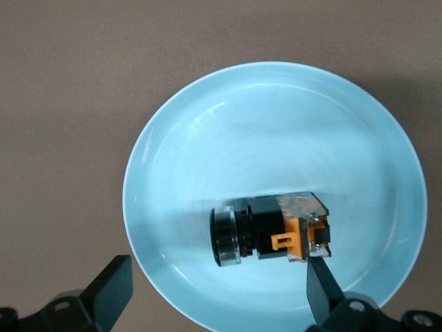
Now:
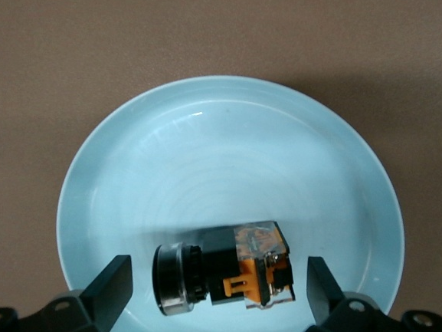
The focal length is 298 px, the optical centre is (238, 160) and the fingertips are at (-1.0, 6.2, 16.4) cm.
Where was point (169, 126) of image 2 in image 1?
[222, 105]
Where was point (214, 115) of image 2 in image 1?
[263, 97]
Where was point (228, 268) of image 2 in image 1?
[275, 226]
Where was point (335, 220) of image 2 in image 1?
[365, 194]
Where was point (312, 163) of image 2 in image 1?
[349, 143]
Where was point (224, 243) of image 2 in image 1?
[269, 207]
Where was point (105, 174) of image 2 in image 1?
[163, 147]
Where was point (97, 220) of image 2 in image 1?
[155, 187]
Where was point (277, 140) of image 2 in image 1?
[318, 121]
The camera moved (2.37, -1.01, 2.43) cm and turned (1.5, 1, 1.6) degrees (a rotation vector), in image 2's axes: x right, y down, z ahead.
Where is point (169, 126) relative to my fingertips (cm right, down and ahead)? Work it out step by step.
Match in image 1: (222, 105)
Lens distortion: small
Without the rotation = (222, 105) rotated by (-1.5, -1, -1.6) degrees = (215, 114)
Shift in x = 215 − 169 = 46 px
Pixels from centre = 215 − 238 = -23 px
Depth = (focal length × move right − pixels from centre × move ahead) / shift = (298 × 2.37 − (-23) × 2.43) / 46 = (706.26 − (-55.89)) / 46 = 762.15 / 46 = 16.6 cm
Right of the camera = (x − centre x) × depth / focal length = (169 − 238) × 16.6 / 298 = -3.8 cm
Down from the camera = (y − centre y) × depth / focal length = (126 − 160) × 16.6 / 298 = -1.9 cm
Offset = (right, down, depth) − fingertips = (-3.8, -1.9, 16.6) − (-1.0, 6.2, 16.4) = (-2.8, -8.1, 0.2) cm
Is that point where the fingertips would close? no
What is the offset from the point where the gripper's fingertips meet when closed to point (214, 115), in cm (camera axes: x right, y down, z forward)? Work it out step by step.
Match in image 1: (263, 97)
Lens distortion: small
Without the rotation = (263, 97) rotated by (-1.5, -1, -1.6) degrees = (256, 105)
Shift in x = 256 − 214 = 42 px
Pixels from centre = 256 − 238 = 18 px
Depth = (focal length × move right − pixels from centre × move ahead) / shift = (298 × 2.37 − 18 × 2.43) / 42 = (706.26 − 43.74) / 42 = 662.52 / 42 = 15.8 cm
Right of the camera = (x − centre x) × depth / focal length = (214 − 238) × 15.8 / 298 = -1.3 cm
Down from the camera = (y − centre y) × depth / focal length = (115 − 160) × 15.8 / 298 = -2.4 cm
Offset = (right, down, depth) − fingertips = (-1.3, -2.4, 15.8) − (-1.0, 6.2, 16.4) = (-0.3, -8.6, -0.6) cm
Is that point where the fingertips would close? no
